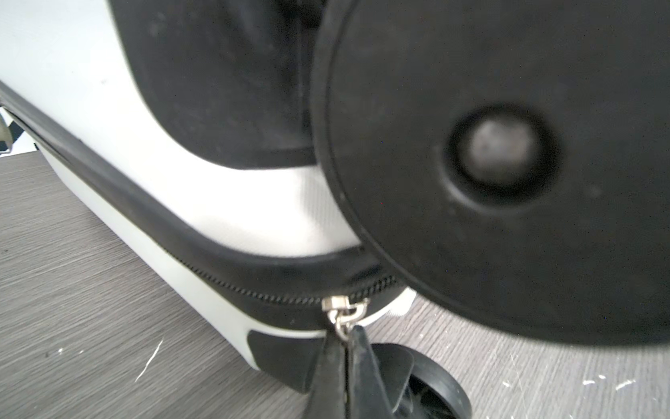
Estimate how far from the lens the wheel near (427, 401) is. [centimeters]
14 cm
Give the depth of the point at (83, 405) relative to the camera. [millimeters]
163 mm
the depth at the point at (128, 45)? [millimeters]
64 mm
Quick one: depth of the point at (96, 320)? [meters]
0.20 m
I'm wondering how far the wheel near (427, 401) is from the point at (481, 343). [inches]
4 in
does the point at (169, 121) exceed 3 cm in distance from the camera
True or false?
true
